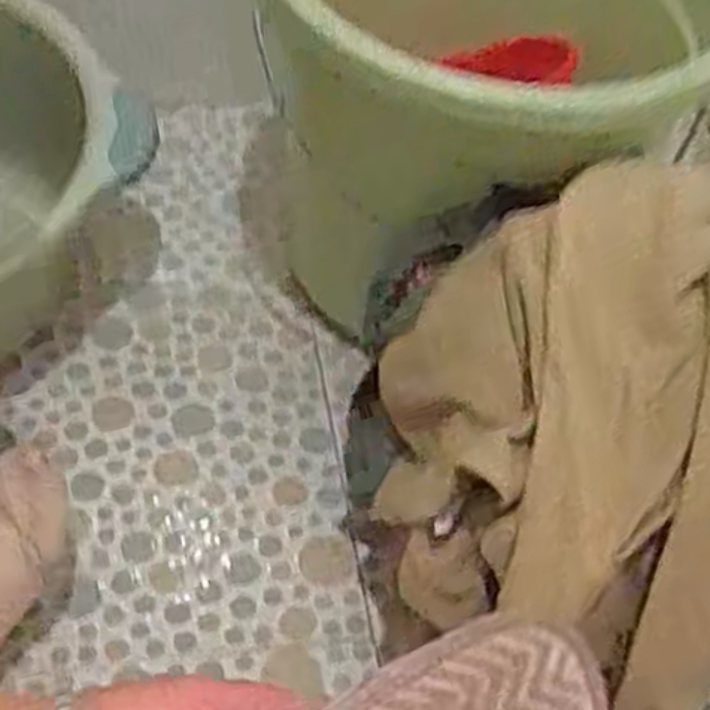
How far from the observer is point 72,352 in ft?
2.68

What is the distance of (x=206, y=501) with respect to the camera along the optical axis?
753 mm

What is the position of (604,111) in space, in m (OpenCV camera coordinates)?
(0.140, -0.135, 0.621)

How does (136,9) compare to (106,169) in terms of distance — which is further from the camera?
(136,9)

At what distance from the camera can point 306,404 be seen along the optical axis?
2.667 feet

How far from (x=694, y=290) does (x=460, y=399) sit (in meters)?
0.13

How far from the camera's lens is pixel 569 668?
0.43 m

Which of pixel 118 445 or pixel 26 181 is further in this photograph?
pixel 26 181

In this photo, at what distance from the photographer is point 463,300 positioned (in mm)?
601

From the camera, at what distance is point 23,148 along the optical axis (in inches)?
34.66

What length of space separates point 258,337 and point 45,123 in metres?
0.25

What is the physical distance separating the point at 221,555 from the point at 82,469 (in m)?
0.12

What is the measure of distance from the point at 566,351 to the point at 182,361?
1.235 feet

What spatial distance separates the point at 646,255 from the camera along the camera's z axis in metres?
0.55

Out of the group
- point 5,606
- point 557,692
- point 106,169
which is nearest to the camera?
point 557,692

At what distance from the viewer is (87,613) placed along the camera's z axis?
690mm

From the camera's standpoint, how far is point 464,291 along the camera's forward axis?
0.60 metres

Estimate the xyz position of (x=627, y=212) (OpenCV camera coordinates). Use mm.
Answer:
(140, -72, 566)

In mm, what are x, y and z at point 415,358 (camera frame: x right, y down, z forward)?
(35, 3, 623)

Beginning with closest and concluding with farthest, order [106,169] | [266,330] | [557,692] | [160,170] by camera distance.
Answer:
[557,692] → [106,169] → [266,330] → [160,170]

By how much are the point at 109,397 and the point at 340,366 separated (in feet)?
0.60

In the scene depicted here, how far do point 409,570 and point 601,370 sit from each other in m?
0.15
